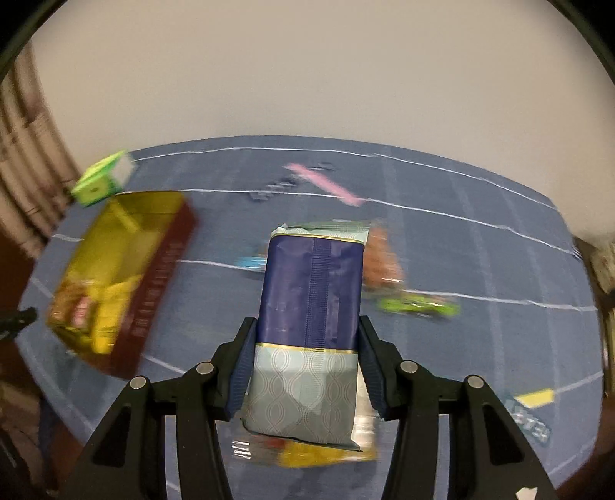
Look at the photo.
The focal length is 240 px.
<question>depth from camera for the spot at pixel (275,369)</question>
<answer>3.9 inches</answer>
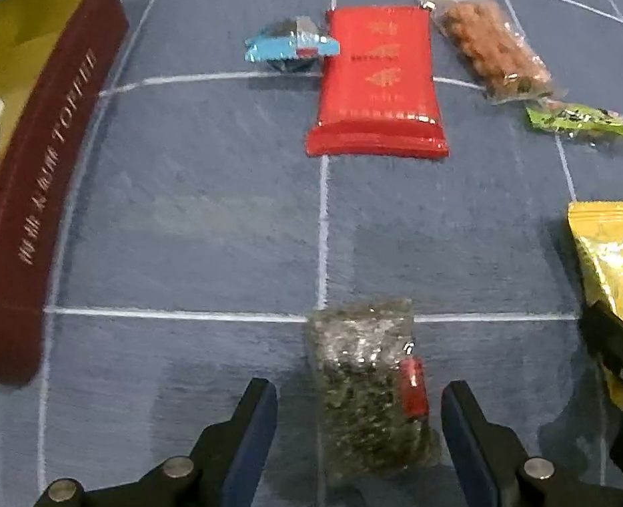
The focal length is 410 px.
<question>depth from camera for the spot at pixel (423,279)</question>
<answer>6.3 inches</answer>
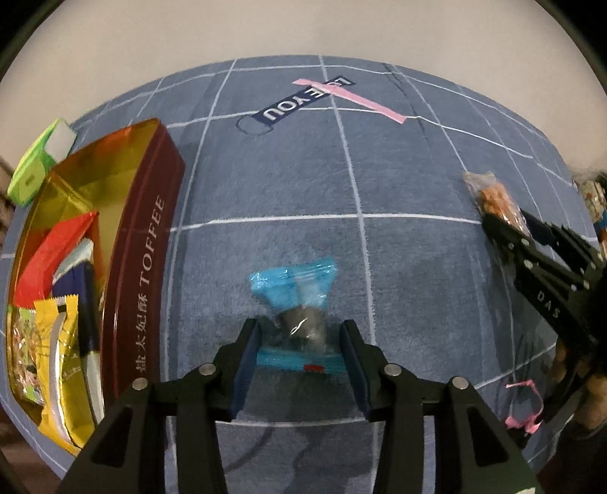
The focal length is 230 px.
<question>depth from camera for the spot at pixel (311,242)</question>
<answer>5.6 inches</answer>
